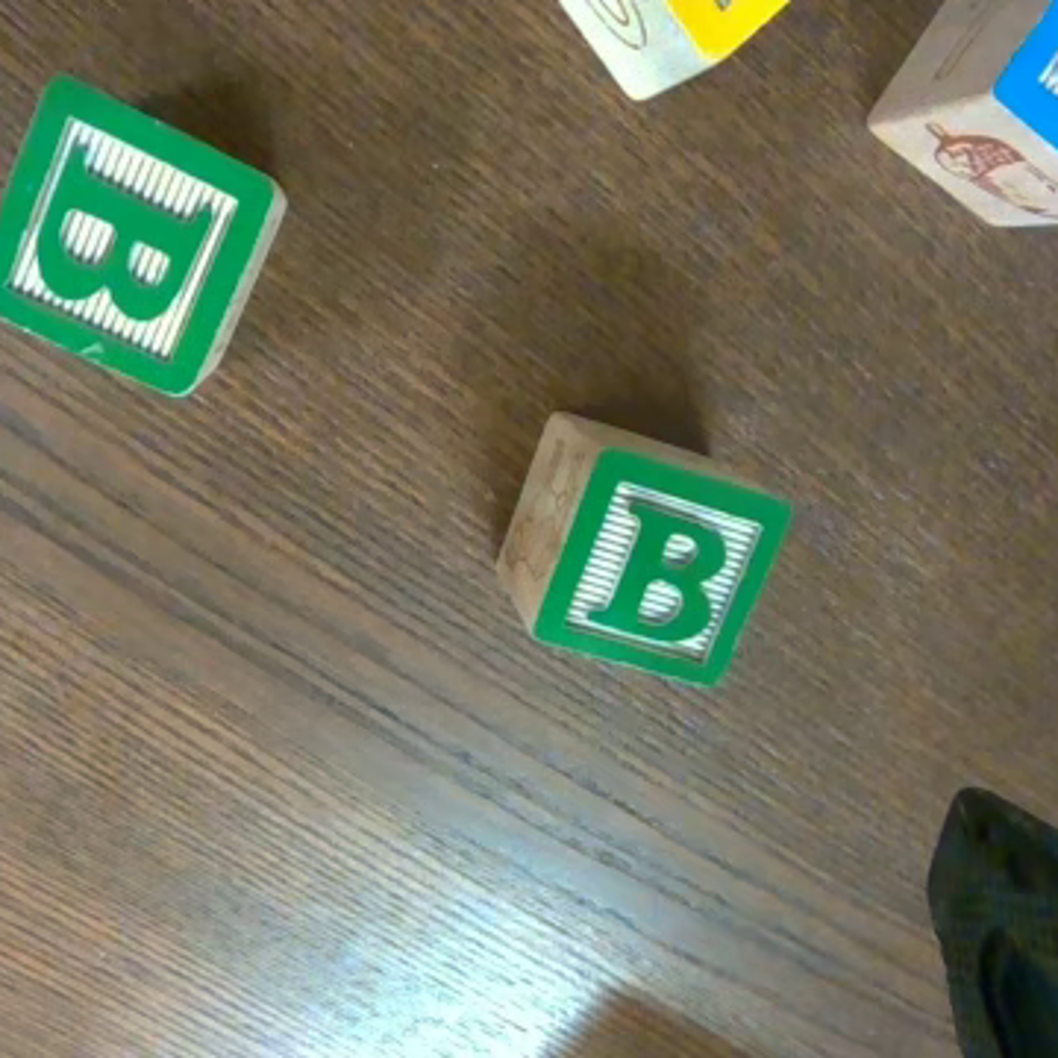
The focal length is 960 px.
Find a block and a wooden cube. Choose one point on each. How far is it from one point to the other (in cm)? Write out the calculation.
Block: at (139, 218), depth ≈ 11.8 cm
Wooden cube: at (659, 42), depth ≈ 12.6 cm
Offset across the image ≈ 7.2 cm
Depth offset = 12.6 − 11.8 = 0.8 cm
Total distance = √(offset across the image² + depth offset²) = √(7.2² + 0.8²) = 7.2 cm
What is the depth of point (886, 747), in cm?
18.1
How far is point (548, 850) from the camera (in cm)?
18.2
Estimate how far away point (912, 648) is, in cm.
17.5
